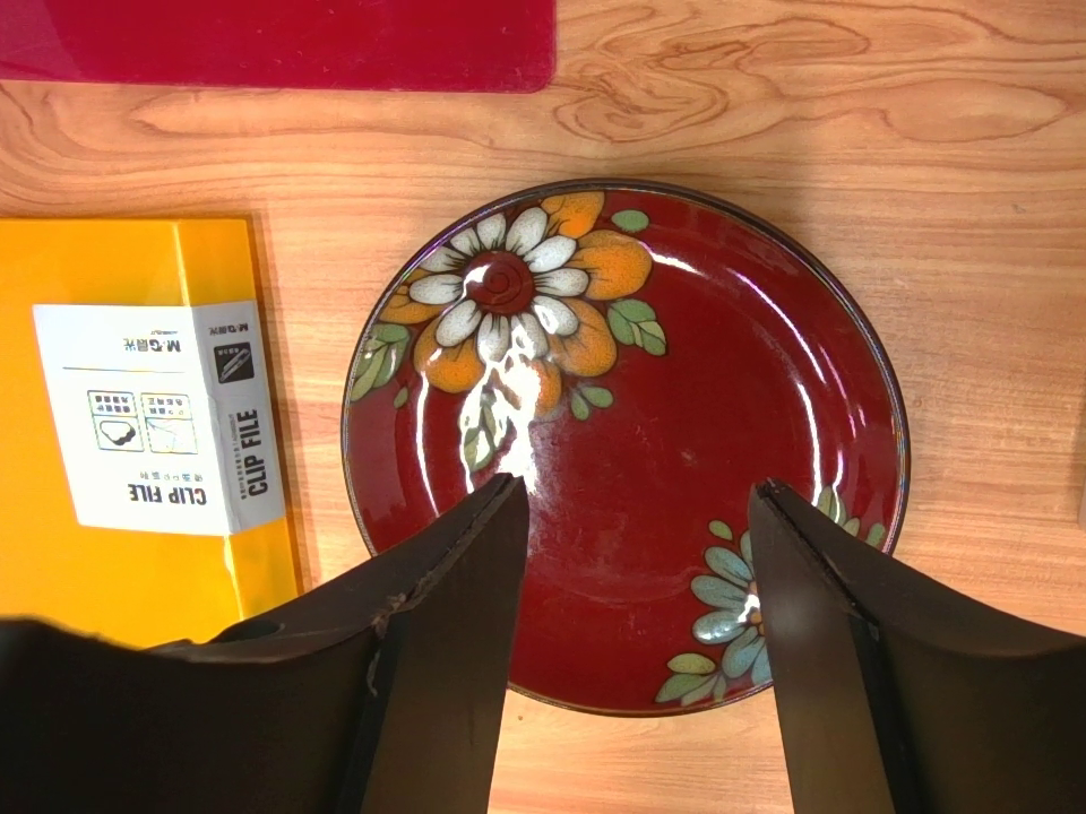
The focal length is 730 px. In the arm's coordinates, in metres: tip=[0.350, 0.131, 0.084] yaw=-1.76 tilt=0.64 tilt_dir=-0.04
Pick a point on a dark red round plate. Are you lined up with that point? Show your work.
Dark red round plate: pixel (671, 339)
Spot straight below the gripper: (660, 414)
Offset right in the image ≈ 0.003 m
Offset up in the image ≈ 0.022 m
Image right, in the arm's axes = (cos(yaw), sin(yaw)) = (cos(-1.76), sin(-1.76)) = (-0.188, -0.982)
Image up, in the arm's axes = (-sin(yaw), cos(yaw)) = (0.982, -0.188)
Move = offset right × image right + offset up × image up = 0.003 × (-0.188, -0.982) + 0.022 × (0.982, -0.188) = (0.021, -0.007) m
Target = tip + move = (0.350, 0.131) + (0.021, -0.007) = (0.371, 0.124) m
Distance to move = √(0.021² + (-0.007)²) = 0.022 m
Lined up (within 0.02 m)? 0.022 ≥ 0.02, so no
